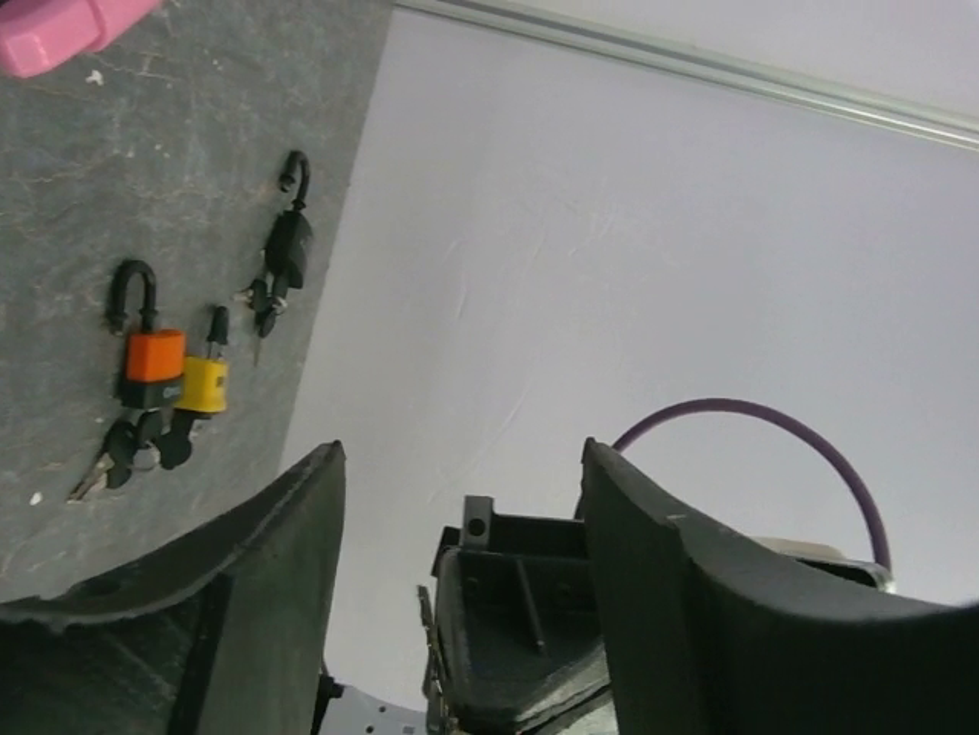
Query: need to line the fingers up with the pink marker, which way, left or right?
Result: left
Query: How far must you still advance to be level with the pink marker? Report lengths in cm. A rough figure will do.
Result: 15
